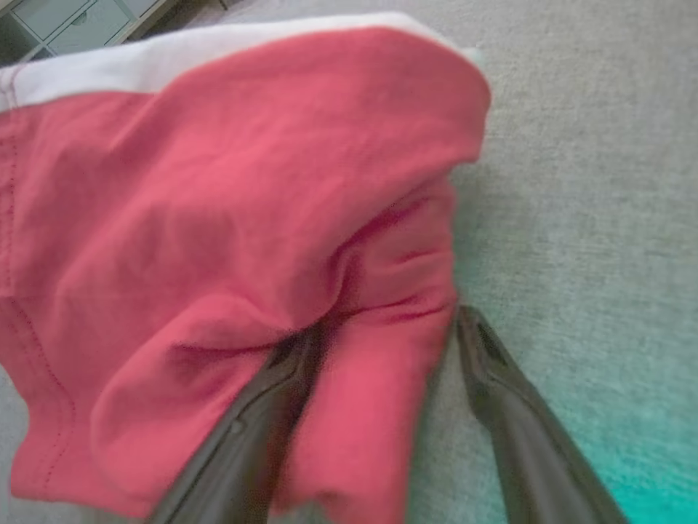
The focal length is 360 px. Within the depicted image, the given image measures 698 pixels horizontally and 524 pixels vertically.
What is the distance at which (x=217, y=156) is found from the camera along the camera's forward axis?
89 millimetres

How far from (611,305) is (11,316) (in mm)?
173

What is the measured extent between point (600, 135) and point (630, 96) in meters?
0.018

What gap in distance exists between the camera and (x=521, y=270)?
3.57 inches

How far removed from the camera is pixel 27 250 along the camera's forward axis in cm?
11.5

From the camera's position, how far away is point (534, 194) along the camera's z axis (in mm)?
100

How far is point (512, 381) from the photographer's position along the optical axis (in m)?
0.071

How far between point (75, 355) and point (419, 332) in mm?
107

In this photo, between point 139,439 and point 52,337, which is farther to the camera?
point 52,337

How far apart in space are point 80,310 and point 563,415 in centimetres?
13.2

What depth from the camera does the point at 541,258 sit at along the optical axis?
0.090 m

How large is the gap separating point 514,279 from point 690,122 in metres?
0.065

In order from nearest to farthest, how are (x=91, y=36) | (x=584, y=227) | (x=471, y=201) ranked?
(x=584, y=227)
(x=471, y=201)
(x=91, y=36)

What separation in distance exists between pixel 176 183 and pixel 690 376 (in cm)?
12.1

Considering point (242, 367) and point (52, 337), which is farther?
point (52, 337)

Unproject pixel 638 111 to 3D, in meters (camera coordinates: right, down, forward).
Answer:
(0.084, -0.044, 0.098)

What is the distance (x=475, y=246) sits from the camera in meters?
0.101

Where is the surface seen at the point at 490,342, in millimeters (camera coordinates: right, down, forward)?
(34, 19, 81)

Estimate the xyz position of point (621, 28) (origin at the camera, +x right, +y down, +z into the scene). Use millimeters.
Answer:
(95, -82, 119)

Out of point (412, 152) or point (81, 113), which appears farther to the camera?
point (81, 113)

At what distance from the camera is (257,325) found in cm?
8.5

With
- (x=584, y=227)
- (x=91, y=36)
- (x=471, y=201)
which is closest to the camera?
(x=584, y=227)

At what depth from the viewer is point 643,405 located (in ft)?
0.211
